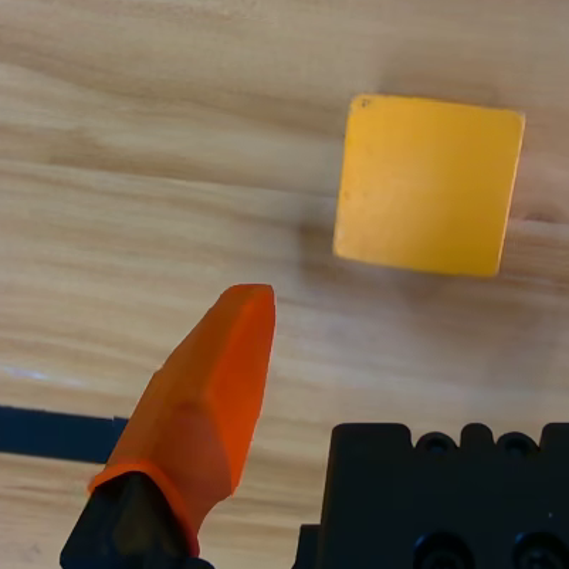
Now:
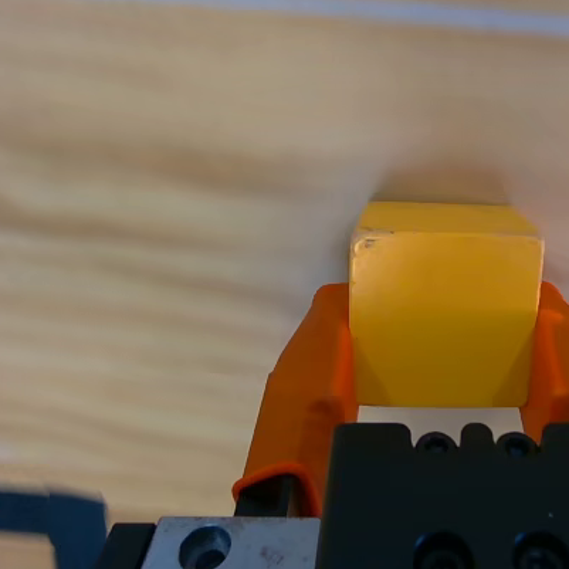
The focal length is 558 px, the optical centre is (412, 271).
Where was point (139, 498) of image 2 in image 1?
hidden
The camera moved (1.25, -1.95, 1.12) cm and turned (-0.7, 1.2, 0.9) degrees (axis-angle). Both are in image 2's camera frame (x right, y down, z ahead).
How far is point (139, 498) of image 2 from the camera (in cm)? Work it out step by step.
Same point in image 1: hidden, so can't triangulate
Depth by eye ≈ 18.2 cm
